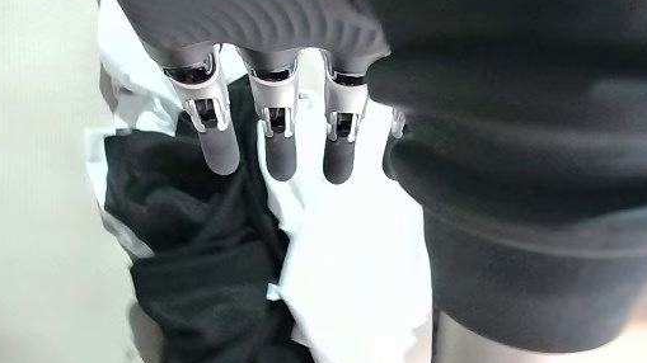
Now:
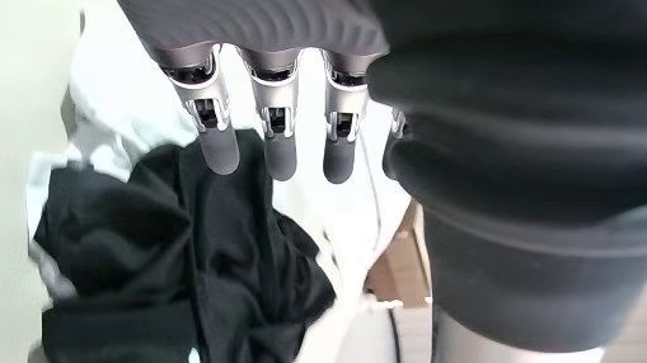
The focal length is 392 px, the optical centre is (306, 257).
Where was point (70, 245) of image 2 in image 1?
[138, 206]
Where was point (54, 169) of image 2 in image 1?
[106, 138]
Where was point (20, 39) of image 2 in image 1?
[49, 24]
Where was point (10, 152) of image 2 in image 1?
[67, 133]
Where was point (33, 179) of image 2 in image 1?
[91, 156]
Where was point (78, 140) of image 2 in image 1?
[121, 112]
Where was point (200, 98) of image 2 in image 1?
on the gripper
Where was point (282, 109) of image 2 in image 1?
on the gripper
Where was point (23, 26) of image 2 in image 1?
[48, 10]
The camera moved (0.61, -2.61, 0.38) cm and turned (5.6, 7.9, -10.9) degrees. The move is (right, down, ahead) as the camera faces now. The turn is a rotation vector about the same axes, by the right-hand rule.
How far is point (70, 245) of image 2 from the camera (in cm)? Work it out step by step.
Match in image 1: (138, 206)
Lens distortion: small
Corrected for the turn = (138, 206) rotated by (-5.6, -7.9, 10.9) degrees = (83, 204)
Shift in y = 204 - 245 = -41 px
Pixels from centre = 204 - 257 = -53 px
Depth = (focal length * move down - pixels from centre * move ahead) / shift = (392 * (-2.61) - (-53) * 0.38) / (-41) = (-1023.12 - (-20.14)) / (-41) = -1002.98 / (-41) = 24.5 cm
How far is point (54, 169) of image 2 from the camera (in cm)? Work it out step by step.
Match in image 1: (106, 138)
Lens distortion: small
Corrected for the turn = (106, 138) rotated by (-5.6, -7.9, 10.9) degrees = (65, 129)
Shift in y = 129 - 169 = -40 px
Pixels from centre = 129 - 257 = -128 px
Depth = (focal length * move down - pixels from centre * move ahead) / shift = (392 * (-2.61) - (-128) * 0.38) / (-40) = (-1023.12 - (-48.64)) / (-40) = -974.48 / (-40) = 24.4 cm
